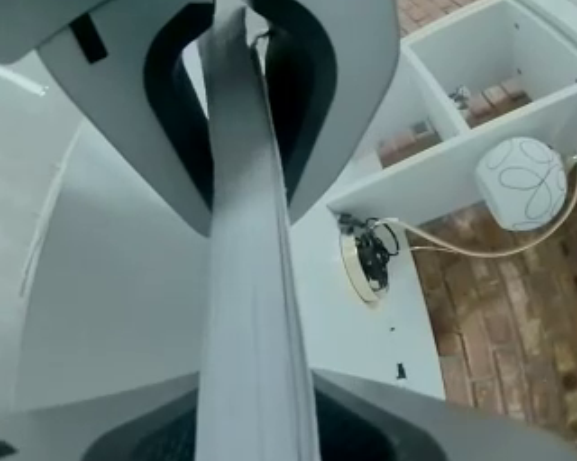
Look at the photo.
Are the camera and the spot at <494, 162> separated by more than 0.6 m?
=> No
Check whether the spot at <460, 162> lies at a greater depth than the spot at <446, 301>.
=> No
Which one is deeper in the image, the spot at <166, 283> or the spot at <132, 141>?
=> spot at <166, 283>
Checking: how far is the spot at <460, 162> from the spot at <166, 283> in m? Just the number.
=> 0.44
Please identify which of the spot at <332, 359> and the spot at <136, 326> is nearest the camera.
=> spot at <136, 326>
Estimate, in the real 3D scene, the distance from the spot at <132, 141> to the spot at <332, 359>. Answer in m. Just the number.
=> 0.33
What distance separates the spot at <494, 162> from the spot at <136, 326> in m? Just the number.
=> 0.43
